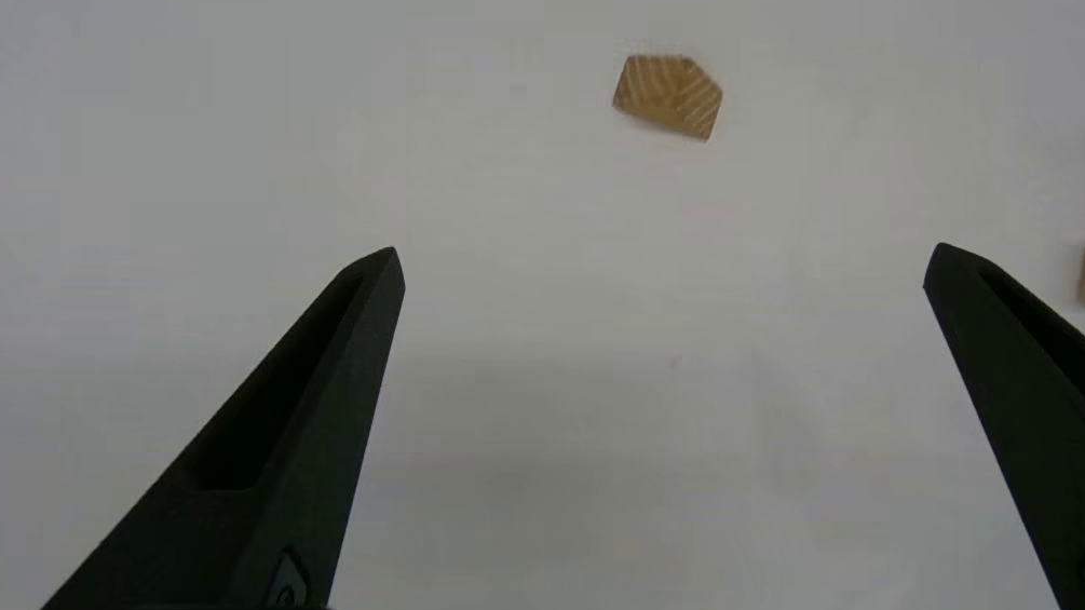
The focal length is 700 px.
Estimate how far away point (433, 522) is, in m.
0.308
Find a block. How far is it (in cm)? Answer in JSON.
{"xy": [668, 92], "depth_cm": 31.2}
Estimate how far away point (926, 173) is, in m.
0.346
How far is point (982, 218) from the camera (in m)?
0.352
